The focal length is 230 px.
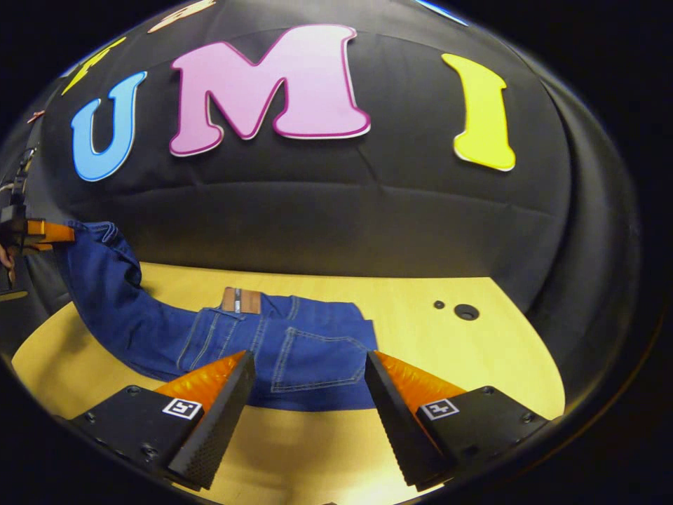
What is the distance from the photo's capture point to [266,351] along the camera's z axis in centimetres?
26.1

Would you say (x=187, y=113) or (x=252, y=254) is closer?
(x=187, y=113)

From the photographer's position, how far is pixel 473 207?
39.3 cm

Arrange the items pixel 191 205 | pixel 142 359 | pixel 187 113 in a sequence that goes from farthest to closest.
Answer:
1. pixel 191 205
2. pixel 187 113
3. pixel 142 359

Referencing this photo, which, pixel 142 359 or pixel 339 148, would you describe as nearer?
pixel 142 359

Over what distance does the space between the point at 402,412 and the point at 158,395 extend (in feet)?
0.342

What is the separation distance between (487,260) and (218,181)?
0.627m

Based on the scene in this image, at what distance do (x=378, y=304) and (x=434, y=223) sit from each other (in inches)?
8.34

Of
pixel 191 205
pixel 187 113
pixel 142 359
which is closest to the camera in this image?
pixel 142 359

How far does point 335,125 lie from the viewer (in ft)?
1.038

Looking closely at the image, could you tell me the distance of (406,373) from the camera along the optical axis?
10.7 centimetres

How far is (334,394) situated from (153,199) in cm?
57.3

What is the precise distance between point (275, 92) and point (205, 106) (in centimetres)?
13.4

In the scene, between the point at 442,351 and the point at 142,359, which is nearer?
the point at 142,359

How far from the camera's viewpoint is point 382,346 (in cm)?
32.3

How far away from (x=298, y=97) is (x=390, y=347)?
48.2cm

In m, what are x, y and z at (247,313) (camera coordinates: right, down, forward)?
(-0.134, 0.106, 0.312)

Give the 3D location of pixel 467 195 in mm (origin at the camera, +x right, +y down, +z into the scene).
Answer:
(265, -128, 380)

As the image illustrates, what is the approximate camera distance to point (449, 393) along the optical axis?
0.078 m

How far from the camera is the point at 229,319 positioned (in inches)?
10.85

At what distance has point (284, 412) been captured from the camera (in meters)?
0.201

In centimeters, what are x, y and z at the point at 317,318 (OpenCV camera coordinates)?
(-2.9, 11.9, 34.5)

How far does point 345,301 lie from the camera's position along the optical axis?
1.433 ft
